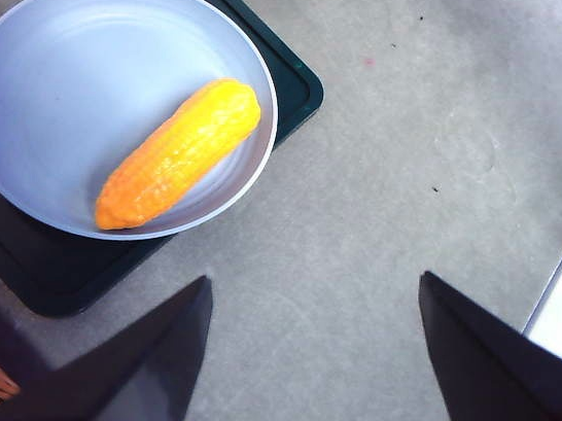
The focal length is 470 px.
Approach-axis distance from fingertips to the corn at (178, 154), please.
About 6.8 inches
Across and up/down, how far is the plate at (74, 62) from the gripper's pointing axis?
Left: 6.8 inches, then up: 1.1 inches
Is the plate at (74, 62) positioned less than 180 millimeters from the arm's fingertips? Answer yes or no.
No
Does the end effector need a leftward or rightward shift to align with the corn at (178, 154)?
Left
